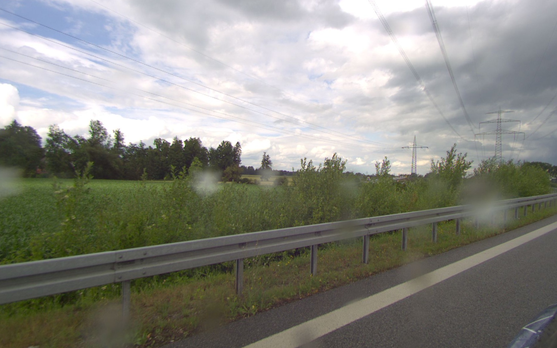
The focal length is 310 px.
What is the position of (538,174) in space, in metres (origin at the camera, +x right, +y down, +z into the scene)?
(20.88, 0.08, 24.61)

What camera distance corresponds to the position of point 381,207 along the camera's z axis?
31.3ft

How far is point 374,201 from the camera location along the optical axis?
9.46 m

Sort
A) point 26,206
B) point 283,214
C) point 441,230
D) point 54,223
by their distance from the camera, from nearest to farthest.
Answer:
point 283,214, point 441,230, point 54,223, point 26,206

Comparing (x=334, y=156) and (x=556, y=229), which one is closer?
(x=556, y=229)

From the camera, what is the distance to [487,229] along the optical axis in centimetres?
806

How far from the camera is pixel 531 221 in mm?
10368

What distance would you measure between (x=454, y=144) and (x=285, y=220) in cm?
1552

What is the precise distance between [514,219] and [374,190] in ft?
17.6

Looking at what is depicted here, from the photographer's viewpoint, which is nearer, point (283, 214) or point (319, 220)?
point (283, 214)

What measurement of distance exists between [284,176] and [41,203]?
37.6 meters

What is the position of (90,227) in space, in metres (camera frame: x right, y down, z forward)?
(-3.23, 0.89, 5.39)

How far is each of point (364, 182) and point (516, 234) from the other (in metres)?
4.09

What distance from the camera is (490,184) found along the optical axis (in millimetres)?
19678

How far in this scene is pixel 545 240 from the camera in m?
7.08

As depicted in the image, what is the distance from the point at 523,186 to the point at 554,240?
18003mm

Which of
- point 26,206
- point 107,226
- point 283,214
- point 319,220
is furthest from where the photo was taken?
point 26,206

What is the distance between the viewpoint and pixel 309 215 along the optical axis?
825 cm

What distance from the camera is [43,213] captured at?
2833 cm

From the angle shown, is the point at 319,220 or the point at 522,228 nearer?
the point at 319,220

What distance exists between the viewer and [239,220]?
21.2 feet

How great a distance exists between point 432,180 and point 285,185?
31.5 feet

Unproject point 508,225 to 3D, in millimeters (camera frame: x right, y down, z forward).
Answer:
(6997, 1502, 9358)
